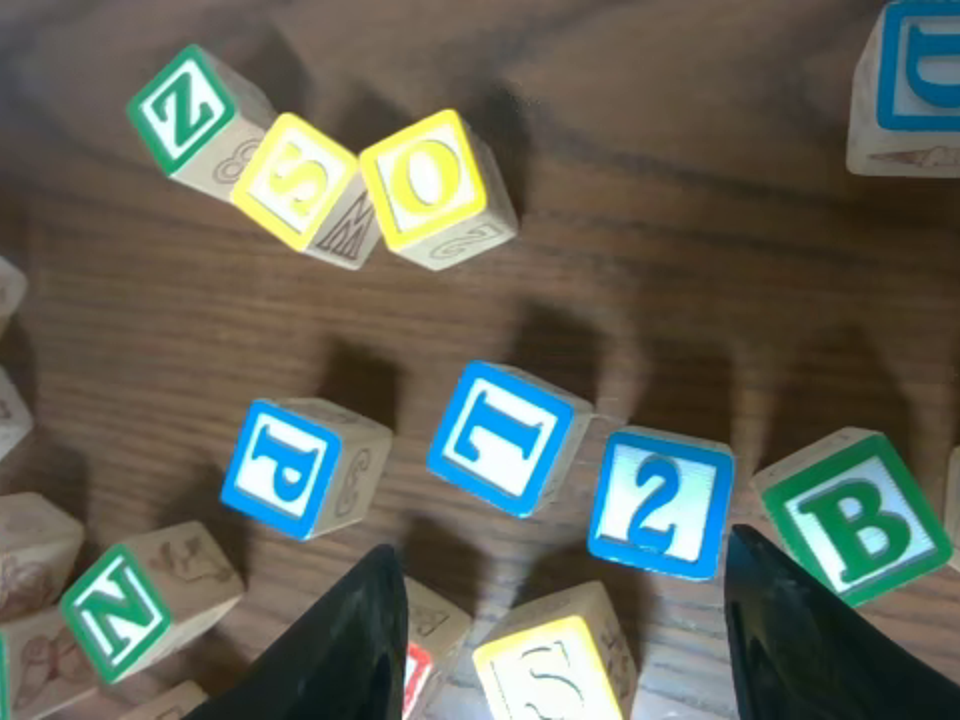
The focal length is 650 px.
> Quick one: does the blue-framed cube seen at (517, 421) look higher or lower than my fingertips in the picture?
The blue-framed cube seen at (517, 421) is higher in the picture.
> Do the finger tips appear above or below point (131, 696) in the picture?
In the picture, the finger tips are above point (131, 696).
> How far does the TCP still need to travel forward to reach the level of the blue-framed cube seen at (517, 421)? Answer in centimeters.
About 6.6 cm.
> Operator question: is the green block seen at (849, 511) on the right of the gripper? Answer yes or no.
yes
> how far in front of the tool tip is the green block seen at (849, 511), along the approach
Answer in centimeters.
Looks like 4.3 cm.
